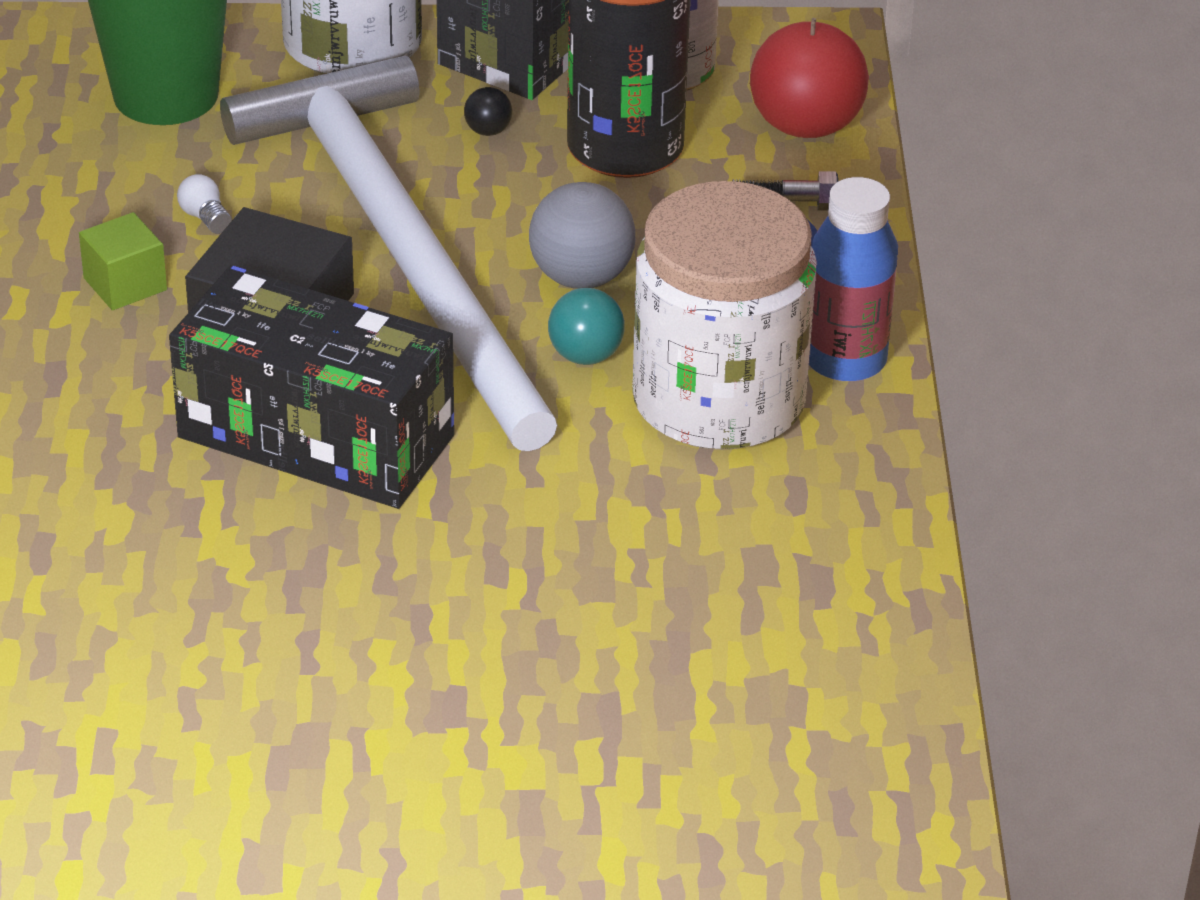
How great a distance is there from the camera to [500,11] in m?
1.866

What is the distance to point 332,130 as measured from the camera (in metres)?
1.829

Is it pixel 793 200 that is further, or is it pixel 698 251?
pixel 793 200

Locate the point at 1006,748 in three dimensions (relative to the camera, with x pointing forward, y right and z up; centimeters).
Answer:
(275.7, 34.0, -24.9)

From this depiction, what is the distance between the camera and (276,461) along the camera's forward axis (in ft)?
5.397

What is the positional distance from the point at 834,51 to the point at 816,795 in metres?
0.511

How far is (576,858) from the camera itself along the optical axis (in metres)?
1.460

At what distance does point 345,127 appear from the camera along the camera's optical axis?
1.826m

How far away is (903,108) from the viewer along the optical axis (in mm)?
3447

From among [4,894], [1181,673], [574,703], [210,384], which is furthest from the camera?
[1181,673]

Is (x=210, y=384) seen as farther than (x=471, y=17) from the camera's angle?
No

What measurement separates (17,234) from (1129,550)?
141.2cm

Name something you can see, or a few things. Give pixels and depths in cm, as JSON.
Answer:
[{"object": "ball", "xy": [586, 326], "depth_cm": 168.8}, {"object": "block", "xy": [123, 261], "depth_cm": 172.5}]

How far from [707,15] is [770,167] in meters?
0.098

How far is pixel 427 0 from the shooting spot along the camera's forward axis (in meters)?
3.581

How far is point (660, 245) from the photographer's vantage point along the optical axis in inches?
63.47

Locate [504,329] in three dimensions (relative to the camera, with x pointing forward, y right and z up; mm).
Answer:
(1737, -50, 63)

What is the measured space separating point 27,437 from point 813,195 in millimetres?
452
